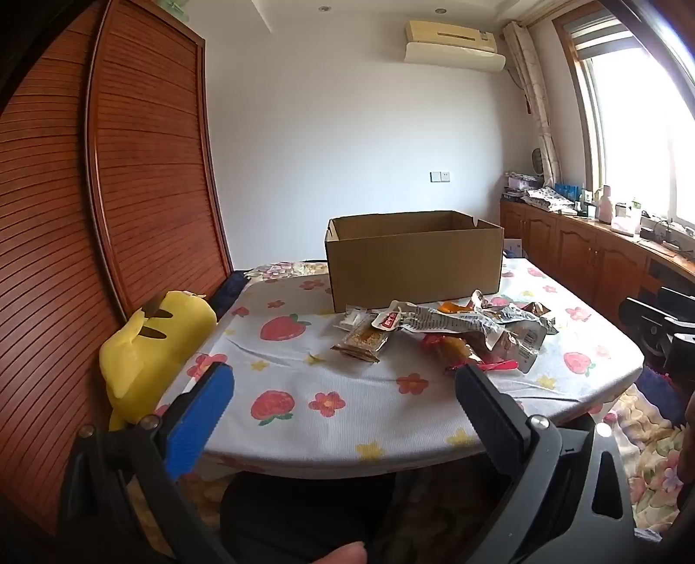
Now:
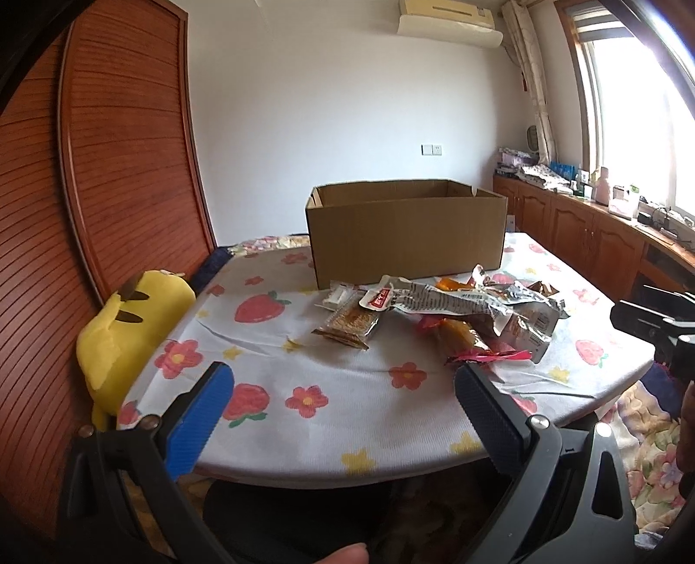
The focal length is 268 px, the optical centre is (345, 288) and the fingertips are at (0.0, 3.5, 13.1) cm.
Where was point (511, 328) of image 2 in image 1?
[502, 343]
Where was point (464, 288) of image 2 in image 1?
[463, 310]
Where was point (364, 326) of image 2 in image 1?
[376, 343]
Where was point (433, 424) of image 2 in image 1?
[434, 421]
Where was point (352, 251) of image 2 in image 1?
[365, 279]
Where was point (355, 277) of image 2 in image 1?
[368, 302]
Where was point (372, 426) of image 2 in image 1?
[382, 423]
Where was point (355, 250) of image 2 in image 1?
[368, 278]
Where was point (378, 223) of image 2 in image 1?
[388, 254]
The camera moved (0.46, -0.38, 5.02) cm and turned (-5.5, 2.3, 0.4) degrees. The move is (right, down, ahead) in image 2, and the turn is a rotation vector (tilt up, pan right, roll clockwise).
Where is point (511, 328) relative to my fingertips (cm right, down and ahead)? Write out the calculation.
Same point in image 1: (502, 343)
Lens distortion: large, but it mostly cancels out here
Without the rotation = (502, 343) rotated by (5.5, -2.3, -0.4) degrees = (486, 315)
Parallax in x = 486 - 511 = -25 px
Pixels from centre = 486 - 345 = 141 px
Depth = (focal length · move right - pixels from centre · move ahead) / parallax = (268 · 0.46 - 141 · 5.02) / (-25) = (123.28 - 707.82) / (-25) = -584.54 / (-25) = 23.4 cm
Right of the camera ≈ 17.1 cm
Down from the camera ≈ 4.1 cm
Offset = (right, down, depth) - fingertips = (17.1, 4.1, 23.4) - (0.0, 3.5, 13.1) = (17.1, 0.6, 10.3) cm
Is that point where the fingertips would close? no
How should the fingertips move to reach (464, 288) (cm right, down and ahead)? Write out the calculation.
Same point in image 1: (463, 310)
Lens distortion: too large to triangulate
Depth ≈ 30.5 cm
Right of the camera ≈ 14.6 cm
Down from the camera ≈ 0.0 cm
Offset = (right, down, depth) - fingertips = (14.6, 0.0, 30.5) - (0.0, 3.5, 13.1) = (14.6, -3.5, 17.4) cm
Is that point where the fingertips would close? no
